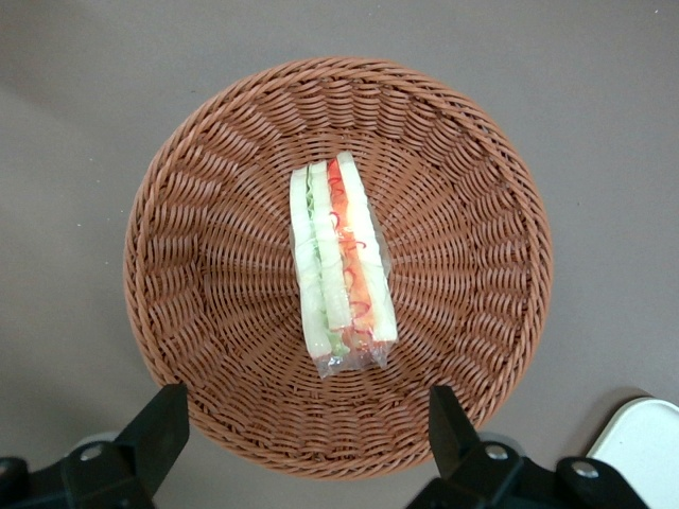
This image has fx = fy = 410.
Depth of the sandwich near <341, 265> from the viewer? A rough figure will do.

23 centimetres

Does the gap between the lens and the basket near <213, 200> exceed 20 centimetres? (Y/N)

Y

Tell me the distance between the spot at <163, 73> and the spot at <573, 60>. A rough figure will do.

32 centimetres

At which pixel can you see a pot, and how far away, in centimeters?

I can't see the pot here.

